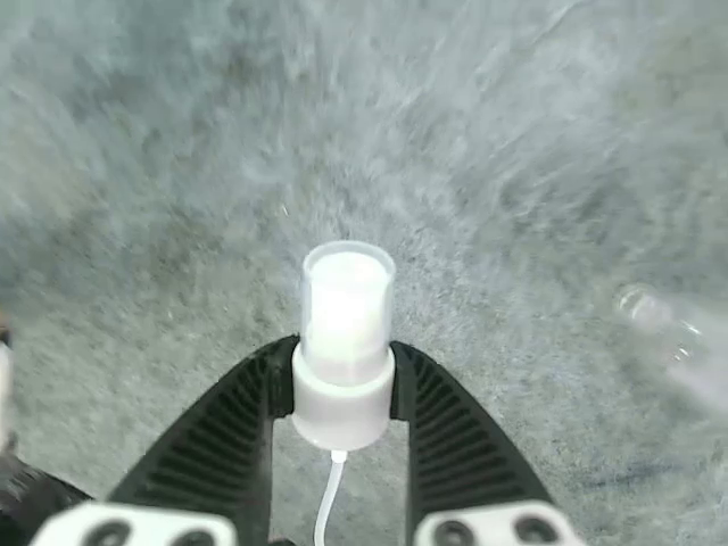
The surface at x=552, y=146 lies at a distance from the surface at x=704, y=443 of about 17 centimetres.
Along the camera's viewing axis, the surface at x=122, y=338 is 24 centimetres out.
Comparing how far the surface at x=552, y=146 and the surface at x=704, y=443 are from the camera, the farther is the surface at x=704, y=443.
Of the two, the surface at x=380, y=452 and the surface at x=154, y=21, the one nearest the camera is the surface at x=154, y=21.
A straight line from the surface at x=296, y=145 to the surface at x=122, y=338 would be 12 centimetres long.
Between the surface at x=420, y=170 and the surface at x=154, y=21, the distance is 12 centimetres.
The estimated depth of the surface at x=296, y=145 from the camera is 21 centimetres.
